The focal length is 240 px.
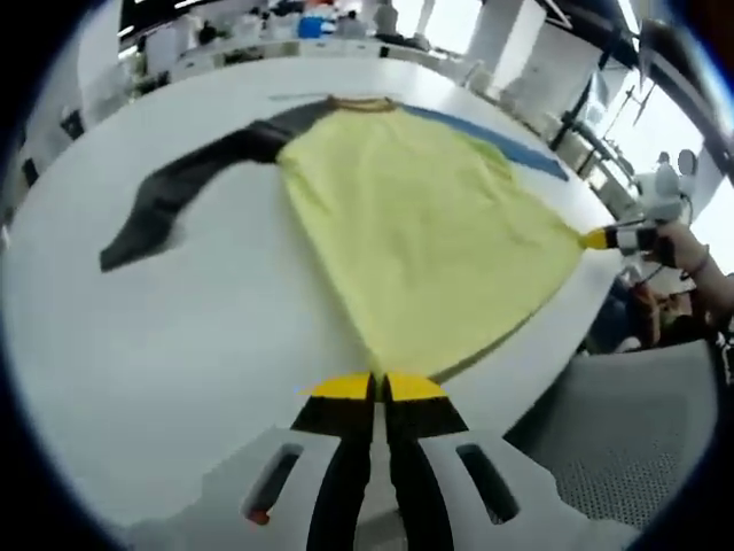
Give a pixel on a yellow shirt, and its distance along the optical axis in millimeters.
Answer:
(424, 230), 205 millimeters

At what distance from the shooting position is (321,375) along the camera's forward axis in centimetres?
13.6

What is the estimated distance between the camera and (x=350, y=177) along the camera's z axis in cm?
22.3

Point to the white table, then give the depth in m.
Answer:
[172,344], 0.119 m

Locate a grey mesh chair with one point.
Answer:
[642, 436]

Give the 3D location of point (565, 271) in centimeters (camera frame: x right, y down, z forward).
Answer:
(23.0, 0.2, 23.0)

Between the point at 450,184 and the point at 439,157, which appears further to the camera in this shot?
the point at 439,157

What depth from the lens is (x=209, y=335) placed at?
0.131 metres

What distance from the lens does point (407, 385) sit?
0.332 ft

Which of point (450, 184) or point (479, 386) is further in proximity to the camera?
point (450, 184)

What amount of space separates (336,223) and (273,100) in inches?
13.79

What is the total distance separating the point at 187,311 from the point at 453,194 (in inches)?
10.52

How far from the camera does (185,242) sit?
0.532 feet

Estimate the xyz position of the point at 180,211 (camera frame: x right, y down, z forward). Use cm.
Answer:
(-19.2, -5.7, 17.8)

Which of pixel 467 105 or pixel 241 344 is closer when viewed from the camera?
pixel 241 344

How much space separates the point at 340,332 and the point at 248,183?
17.6 cm

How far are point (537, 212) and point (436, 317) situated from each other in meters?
0.237

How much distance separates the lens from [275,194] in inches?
8.18

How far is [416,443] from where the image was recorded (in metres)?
0.060

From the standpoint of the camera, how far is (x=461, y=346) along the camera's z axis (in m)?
0.155
